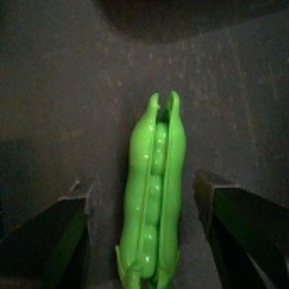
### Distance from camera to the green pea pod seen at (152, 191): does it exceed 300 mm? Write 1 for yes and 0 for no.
0

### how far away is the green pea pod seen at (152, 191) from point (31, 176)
79 mm.

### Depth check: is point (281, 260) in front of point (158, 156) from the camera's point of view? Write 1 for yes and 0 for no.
1

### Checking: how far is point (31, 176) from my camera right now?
164 mm.

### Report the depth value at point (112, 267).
168 mm.

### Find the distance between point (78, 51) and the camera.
175 mm.

